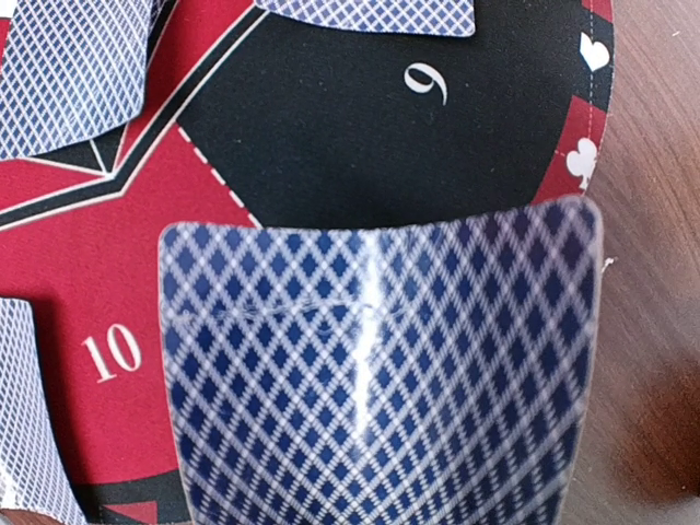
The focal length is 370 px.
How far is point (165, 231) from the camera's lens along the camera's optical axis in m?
0.09

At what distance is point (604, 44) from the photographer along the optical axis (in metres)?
0.10

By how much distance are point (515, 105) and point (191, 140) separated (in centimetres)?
8.9

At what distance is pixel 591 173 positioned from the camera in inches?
3.82

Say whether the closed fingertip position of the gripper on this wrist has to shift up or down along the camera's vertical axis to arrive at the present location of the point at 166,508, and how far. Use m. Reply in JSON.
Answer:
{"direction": "down", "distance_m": 0.024}

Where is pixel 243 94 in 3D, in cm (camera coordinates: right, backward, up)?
(-2.9, -8.6, 4.2)

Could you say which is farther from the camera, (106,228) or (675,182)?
(675,182)

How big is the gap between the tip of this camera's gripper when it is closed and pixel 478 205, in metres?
0.08

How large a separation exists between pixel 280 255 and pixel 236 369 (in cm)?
2.8

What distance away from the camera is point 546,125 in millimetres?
95

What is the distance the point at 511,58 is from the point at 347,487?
5.00 inches

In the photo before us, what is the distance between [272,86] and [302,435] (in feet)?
0.29

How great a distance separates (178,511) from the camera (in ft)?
0.29

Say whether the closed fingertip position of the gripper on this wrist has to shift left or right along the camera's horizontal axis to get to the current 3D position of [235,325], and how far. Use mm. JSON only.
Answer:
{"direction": "left", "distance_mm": 28}

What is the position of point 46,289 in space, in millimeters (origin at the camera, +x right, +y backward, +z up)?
(-90, -82, -9)

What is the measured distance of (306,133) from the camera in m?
0.09

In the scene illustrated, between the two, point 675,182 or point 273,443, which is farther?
point 675,182

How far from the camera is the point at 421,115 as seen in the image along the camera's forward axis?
0.298 feet

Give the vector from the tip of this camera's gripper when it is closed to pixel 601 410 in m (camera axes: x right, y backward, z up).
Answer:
(0.086, -0.013, 0.001)

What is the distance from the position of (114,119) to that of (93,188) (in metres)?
0.02

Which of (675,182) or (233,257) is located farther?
(675,182)

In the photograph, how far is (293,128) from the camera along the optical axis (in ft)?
0.29

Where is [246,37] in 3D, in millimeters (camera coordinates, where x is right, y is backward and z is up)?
(-29, -85, 60)

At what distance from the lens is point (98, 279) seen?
0.277 feet

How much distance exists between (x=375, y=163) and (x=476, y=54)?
0.05 metres
